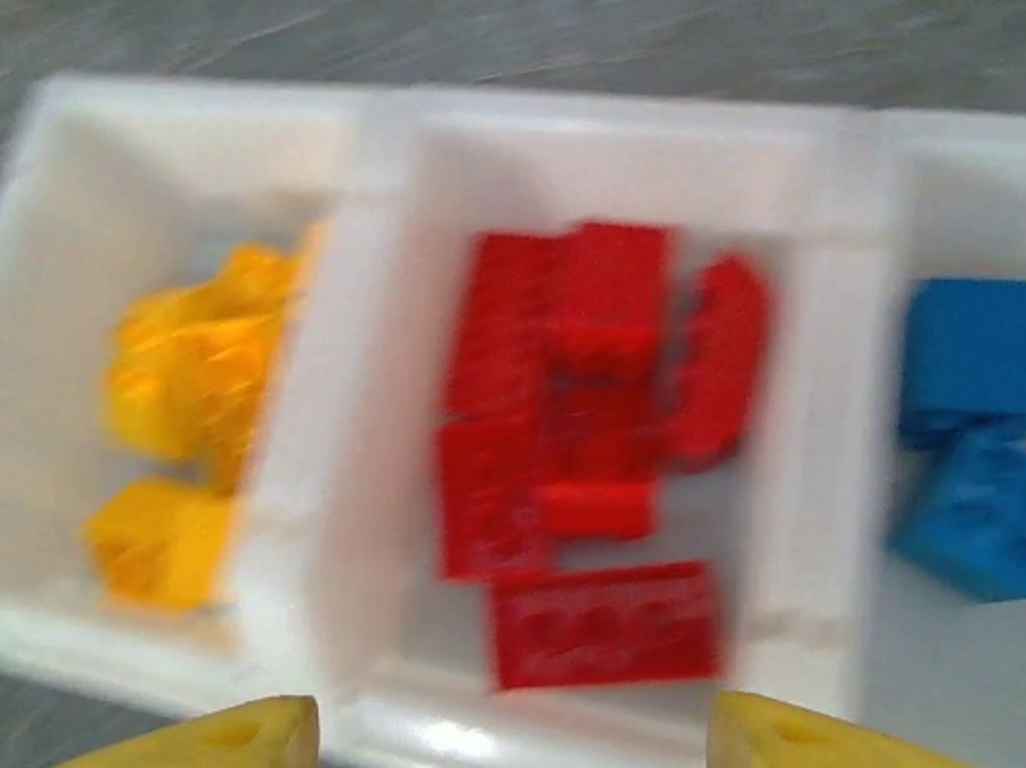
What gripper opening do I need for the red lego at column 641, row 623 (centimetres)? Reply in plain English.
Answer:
The span of the red lego at column 641, row 623 from edge to edge is 3.0 centimetres.
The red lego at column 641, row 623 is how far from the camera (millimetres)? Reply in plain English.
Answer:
From the lens, the red lego at column 641, row 623 is about 220 millimetres away.
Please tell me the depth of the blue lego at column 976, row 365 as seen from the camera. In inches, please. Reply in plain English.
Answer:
Relative to the camera, the blue lego at column 976, row 365 sits at a depth of 8.3 inches.
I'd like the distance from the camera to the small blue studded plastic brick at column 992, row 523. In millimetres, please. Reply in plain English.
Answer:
The small blue studded plastic brick at column 992, row 523 is at a depth of 192 millimetres.
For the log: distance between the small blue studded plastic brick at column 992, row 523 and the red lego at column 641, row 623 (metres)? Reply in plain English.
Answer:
A straight line from the small blue studded plastic brick at column 992, row 523 to the red lego at column 641, row 623 would be 0.091 metres long.
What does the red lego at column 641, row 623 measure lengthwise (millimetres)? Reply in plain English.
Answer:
Along its longest axis, the red lego at column 641, row 623 measures 62 millimetres.
